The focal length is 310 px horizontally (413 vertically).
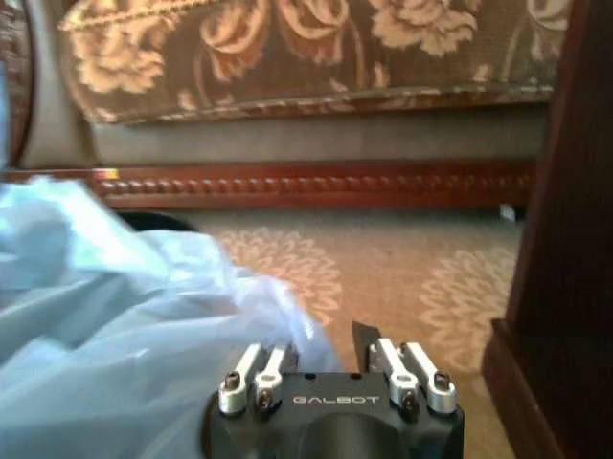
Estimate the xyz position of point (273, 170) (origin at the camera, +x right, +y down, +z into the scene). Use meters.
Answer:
(-0.086, -0.117, 0.751)

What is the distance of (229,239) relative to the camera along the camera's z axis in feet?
2.716

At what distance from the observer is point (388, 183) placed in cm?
73.4

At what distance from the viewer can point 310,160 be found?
744 mm

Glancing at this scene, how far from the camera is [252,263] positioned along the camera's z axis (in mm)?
740

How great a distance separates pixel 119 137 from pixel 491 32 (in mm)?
829

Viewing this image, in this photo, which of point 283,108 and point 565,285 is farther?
point 283,108

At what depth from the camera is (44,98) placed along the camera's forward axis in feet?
2.434

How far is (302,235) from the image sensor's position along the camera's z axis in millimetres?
823

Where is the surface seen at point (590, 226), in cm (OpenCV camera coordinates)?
(32.6, -0.8, 35.7)

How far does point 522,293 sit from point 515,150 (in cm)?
41.6

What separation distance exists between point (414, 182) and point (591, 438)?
49.3 cm

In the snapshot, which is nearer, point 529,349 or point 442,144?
point 529,349

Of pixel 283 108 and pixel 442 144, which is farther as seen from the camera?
pixel 442 144

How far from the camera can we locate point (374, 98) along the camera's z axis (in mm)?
603

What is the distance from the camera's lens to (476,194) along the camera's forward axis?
72.8 cm

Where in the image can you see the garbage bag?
[116,315]

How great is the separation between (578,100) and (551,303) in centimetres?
18.6
